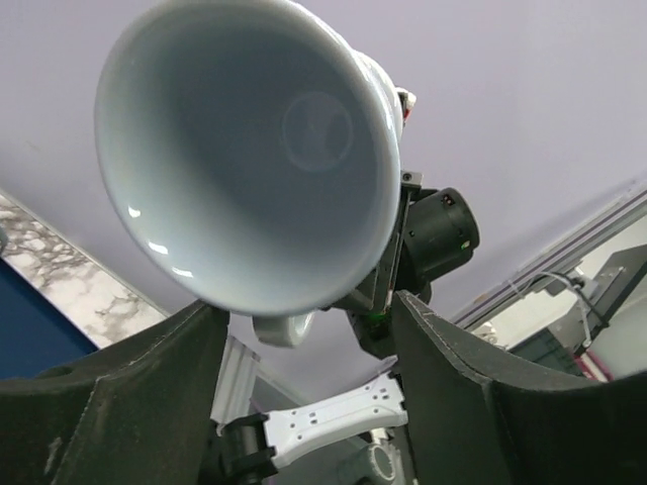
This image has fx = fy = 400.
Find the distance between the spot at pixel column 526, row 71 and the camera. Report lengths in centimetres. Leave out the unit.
60.6
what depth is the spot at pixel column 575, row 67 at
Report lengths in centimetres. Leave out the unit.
60.5
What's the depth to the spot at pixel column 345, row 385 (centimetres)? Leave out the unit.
90.4
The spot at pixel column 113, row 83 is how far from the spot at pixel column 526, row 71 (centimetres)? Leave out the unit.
66.3
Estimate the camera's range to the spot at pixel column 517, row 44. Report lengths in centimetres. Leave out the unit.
58.9
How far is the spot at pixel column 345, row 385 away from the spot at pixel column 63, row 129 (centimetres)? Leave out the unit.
74.6
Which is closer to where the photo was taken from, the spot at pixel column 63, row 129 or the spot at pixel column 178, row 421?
spot at pixel column 178, row 421
